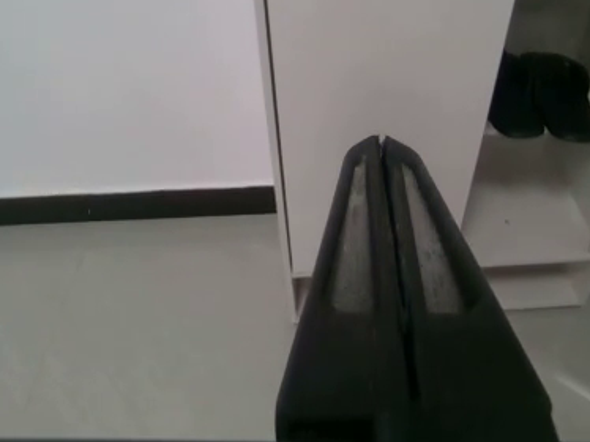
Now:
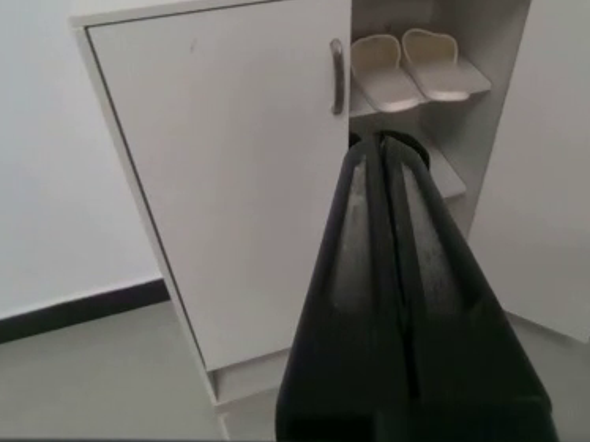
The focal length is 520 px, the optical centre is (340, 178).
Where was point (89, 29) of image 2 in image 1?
out of view
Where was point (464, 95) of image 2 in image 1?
out of view
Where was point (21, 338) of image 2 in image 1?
[116, 221]
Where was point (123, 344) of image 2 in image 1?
[212, 246]
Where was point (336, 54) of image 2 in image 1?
out of view
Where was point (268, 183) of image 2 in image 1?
[416, 28]
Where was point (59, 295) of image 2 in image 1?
[159, 182]
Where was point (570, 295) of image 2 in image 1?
out of view
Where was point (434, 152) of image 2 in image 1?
out of view
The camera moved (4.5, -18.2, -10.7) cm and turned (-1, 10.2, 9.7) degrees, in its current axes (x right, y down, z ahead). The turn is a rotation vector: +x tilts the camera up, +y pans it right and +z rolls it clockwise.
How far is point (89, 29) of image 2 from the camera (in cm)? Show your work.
Same point in image 1: out of view, so can't triangulate
Depth by eye: about 45.9 cm
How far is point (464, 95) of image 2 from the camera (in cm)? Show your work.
Same point in image 1: out of view, so can't triangulate
Depth by eye: about 77.0 cm
